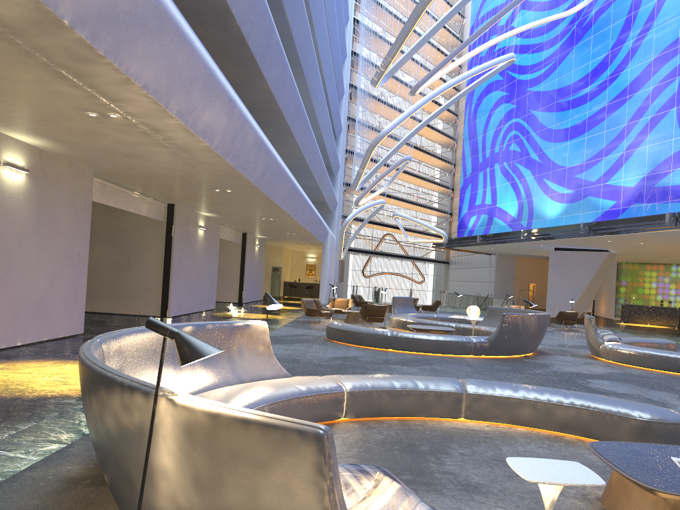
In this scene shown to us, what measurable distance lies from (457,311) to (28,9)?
32509 mm

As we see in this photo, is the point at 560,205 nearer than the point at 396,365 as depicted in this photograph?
No

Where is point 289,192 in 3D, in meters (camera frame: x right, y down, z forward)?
(-1.48, -2.41, 17.13)

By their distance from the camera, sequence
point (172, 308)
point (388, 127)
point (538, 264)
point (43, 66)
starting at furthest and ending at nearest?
point (538, 264), point (388, 127), point (172, 308), point (43, 66)

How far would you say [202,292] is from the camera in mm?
21138

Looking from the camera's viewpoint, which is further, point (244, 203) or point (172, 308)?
point (172, 308)

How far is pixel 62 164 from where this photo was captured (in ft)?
36.3

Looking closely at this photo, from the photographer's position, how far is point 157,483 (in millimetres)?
2463

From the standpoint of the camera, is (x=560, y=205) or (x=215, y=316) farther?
(x=560, y=205)

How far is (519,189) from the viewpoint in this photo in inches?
1387

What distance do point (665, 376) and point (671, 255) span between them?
80.1ft

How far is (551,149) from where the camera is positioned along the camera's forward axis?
32.4 meters

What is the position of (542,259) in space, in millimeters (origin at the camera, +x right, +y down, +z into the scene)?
(17399, -1298, 50476)

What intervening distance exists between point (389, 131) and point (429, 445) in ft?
70.0

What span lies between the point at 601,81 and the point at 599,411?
89.3 ft

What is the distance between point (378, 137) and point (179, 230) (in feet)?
35.1

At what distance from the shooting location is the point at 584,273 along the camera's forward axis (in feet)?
110

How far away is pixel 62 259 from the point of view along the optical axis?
11.3 m

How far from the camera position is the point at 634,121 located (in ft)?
86.5

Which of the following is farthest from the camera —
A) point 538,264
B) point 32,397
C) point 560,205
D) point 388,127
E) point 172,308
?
point 538,264

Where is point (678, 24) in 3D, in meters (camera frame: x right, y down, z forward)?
(13.97, -10.36, 24.29)

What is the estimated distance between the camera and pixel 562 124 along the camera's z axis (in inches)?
1240

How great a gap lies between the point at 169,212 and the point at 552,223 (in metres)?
21.8
